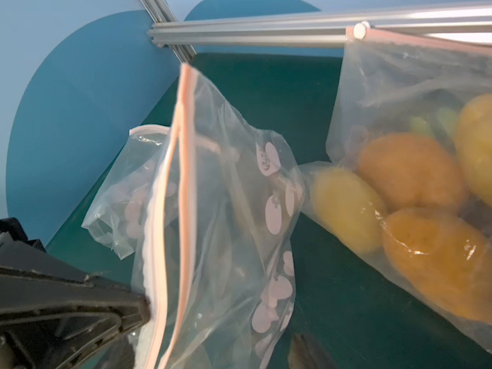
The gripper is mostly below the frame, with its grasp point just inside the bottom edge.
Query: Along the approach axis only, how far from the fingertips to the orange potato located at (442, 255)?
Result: 106 mm
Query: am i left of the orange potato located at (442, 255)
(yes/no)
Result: Yes
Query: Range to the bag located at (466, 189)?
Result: 225 mm
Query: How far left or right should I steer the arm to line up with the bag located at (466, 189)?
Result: Right by 198 mm
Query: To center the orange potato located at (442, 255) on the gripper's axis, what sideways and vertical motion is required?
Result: Right by 167 mm / down by 44 mm
